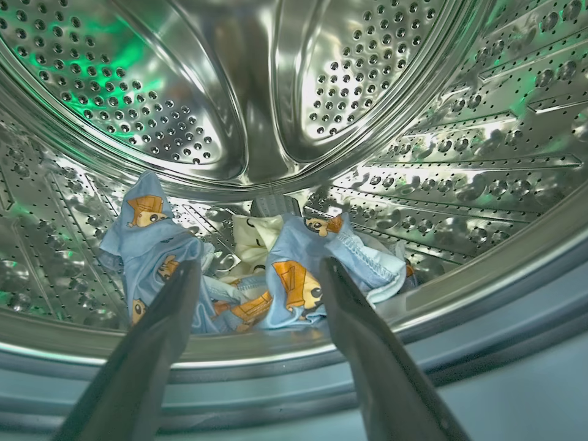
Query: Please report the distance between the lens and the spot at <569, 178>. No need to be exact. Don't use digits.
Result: twenty-three centimetres
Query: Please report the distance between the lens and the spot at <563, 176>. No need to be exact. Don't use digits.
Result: twenty-three centimetres
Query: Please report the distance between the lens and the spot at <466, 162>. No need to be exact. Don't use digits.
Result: thirty centimetres
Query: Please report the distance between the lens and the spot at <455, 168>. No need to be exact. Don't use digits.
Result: thirty-one centimetres
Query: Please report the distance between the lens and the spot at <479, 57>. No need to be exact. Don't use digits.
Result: thirty centimetres
